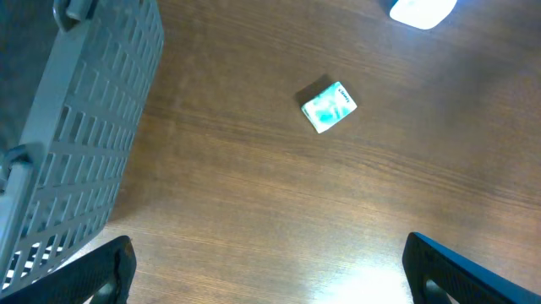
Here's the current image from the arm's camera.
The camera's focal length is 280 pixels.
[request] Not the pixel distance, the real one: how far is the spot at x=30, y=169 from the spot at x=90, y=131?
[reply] I'd say 3.1 in.
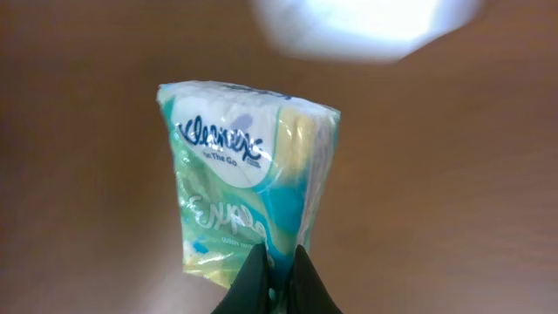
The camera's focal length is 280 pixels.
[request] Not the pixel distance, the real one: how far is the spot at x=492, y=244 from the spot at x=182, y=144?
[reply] I'd say 6.7 in.
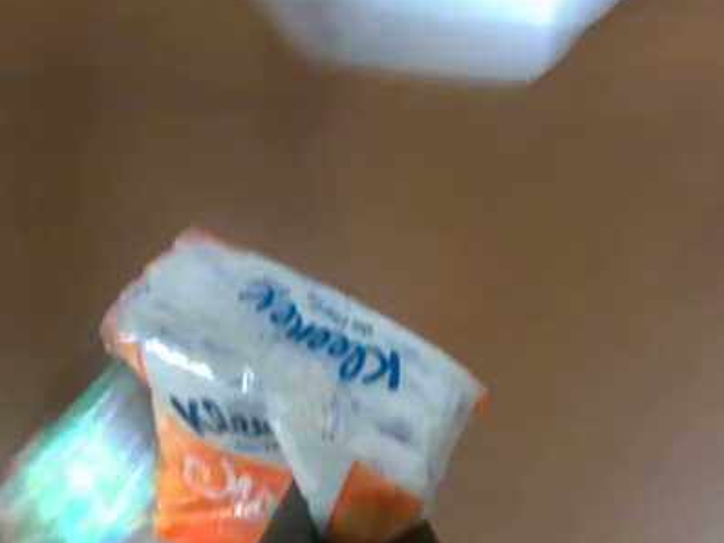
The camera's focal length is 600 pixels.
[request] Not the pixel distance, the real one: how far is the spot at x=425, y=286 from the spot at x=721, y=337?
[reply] I'd say 3.8 in.
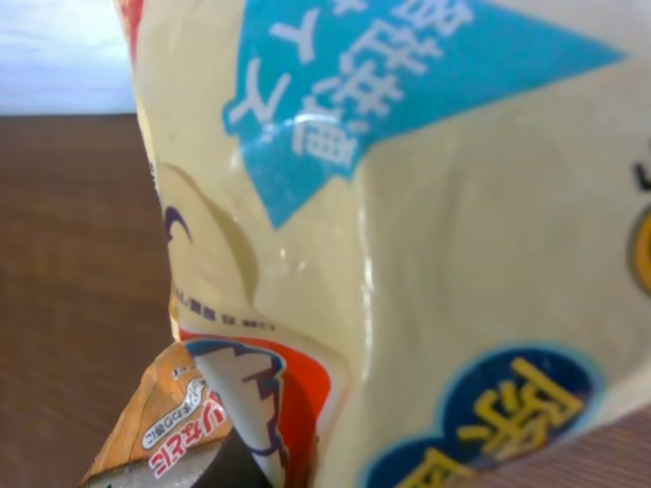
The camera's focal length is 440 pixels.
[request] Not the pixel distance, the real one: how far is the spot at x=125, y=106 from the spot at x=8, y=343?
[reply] I'd say 8.6 in.
